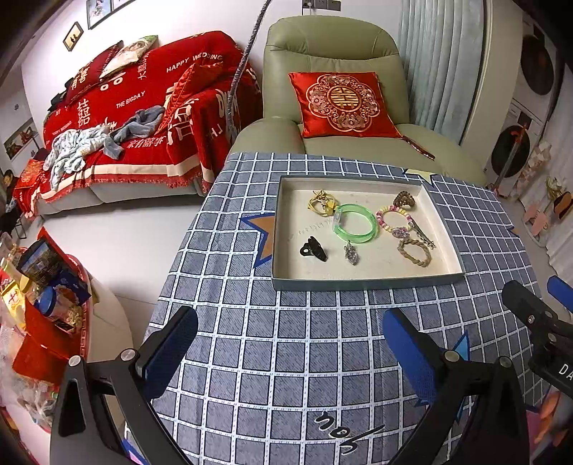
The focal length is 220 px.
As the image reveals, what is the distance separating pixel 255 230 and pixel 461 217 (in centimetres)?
43.2

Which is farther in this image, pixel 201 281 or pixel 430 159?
pixel 430 159

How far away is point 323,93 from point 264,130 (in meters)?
0.322

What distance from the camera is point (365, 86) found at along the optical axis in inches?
29.69

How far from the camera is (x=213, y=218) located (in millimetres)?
375

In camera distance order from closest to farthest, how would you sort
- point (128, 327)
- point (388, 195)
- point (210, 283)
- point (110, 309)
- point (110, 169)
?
1. point (210, 283)
2. point (388, 195)
3. point (110, 309)
4. point (128, 327)
5. point (110, 169)

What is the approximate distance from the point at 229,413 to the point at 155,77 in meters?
1.738

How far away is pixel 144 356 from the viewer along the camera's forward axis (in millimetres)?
63

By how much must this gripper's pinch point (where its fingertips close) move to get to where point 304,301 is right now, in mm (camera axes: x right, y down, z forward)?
(20, 40, 152)

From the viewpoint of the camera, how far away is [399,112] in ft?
2.954

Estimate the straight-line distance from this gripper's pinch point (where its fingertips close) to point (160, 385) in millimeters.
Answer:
87

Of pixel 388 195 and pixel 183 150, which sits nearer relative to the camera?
pixel 388 195

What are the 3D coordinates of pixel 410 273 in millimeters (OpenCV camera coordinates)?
(185, 43, 297)

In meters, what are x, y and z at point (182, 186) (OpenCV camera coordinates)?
(-0.470, -0.256, 0.870)

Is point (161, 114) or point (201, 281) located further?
point (161, 114)

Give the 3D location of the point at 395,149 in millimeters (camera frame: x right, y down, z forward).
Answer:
(395, -353, 696)

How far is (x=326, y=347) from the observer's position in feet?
0.801

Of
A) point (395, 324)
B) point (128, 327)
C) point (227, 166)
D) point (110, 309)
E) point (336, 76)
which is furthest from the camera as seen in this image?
point (336, 76)

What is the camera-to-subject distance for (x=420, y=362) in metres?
0.066

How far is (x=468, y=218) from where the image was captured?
0.372m

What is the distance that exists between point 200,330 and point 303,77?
1.011 meters

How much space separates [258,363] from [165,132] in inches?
42.72

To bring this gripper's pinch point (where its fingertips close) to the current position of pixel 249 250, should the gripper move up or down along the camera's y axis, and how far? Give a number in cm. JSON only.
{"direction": "up", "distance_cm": 2.5}

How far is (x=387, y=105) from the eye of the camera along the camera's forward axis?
872 millimetres

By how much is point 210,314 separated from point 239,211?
191mm

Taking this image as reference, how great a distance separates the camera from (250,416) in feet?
0.635

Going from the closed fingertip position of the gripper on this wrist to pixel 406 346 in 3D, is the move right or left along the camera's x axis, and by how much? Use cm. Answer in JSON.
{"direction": "right", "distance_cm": 5.1}
